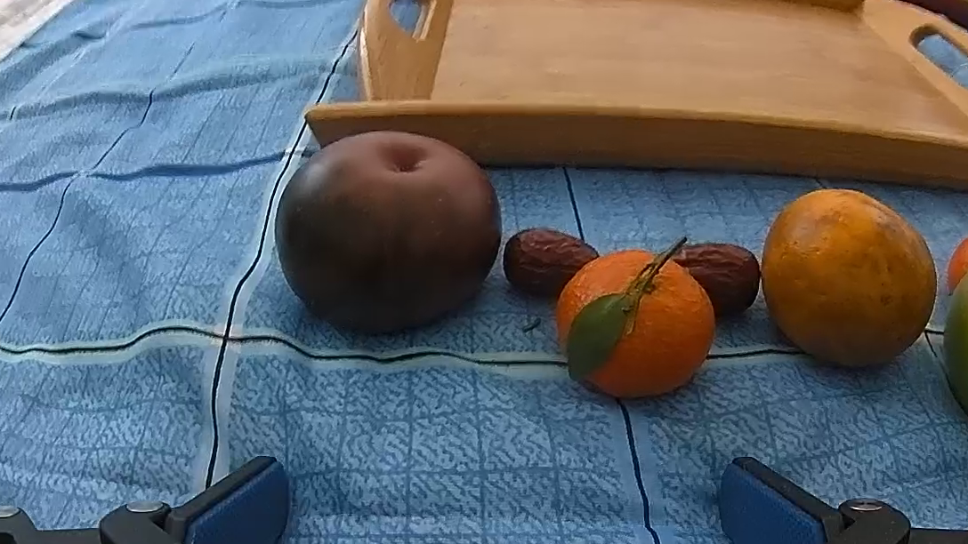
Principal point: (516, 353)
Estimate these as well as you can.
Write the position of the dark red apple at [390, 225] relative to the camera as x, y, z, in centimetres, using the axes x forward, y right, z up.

[16.6, -3.0, 2.0]

